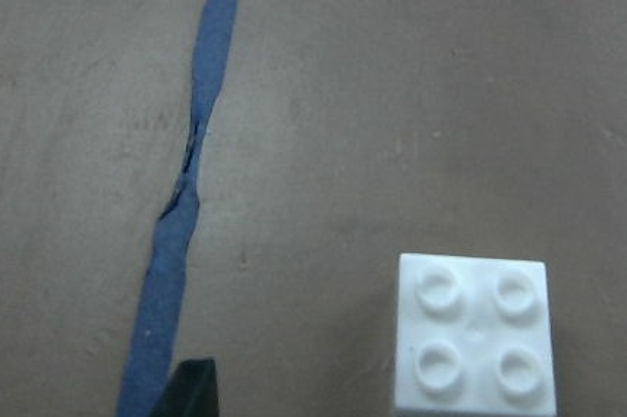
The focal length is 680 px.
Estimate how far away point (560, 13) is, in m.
0.21
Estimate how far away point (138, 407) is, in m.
0.15
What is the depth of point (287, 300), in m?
0.16
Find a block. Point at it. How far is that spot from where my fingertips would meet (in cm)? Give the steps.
Where the fingertips would meet: at (420, 373), depth ≈ 16.0 cm
Block: at (473, 315), depth ≈ 14.1 cm
Forward = object depth - fingertip depth = 14.1 - 16.0 = -1.9 cm
Right of the fingertips ≈ 1.0 cm
Down from the fingertips ≈ -1.9 cm
Total distance = sqrt(forward^2 + right^2 + down^2) = sqrt((-1.9)^2 + 1.0^2 + (-1.9)^2) = 2.9 cm
